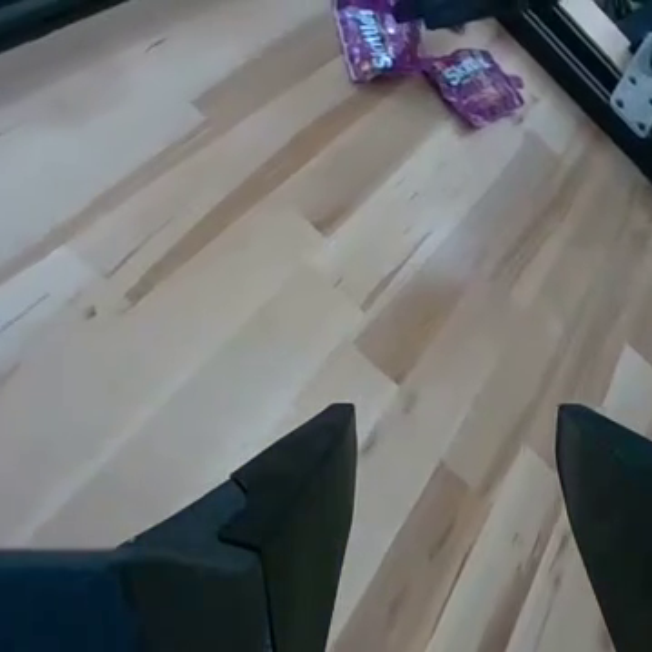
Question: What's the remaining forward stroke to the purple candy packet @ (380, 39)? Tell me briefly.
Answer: 0.388 metres.

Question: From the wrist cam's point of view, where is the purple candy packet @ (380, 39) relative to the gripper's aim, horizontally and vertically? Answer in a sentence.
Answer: I'd say 0.034 metres to the left and 0.112 metres up.

